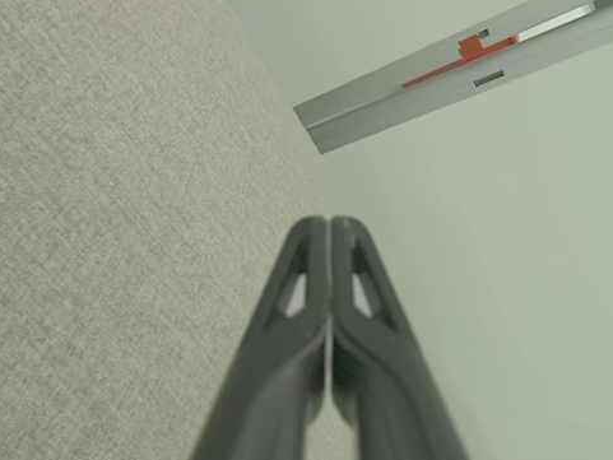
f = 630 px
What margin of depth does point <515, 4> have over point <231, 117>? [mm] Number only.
322

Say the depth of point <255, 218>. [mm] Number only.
330

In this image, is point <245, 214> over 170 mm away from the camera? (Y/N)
Y.

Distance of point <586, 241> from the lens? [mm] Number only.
817

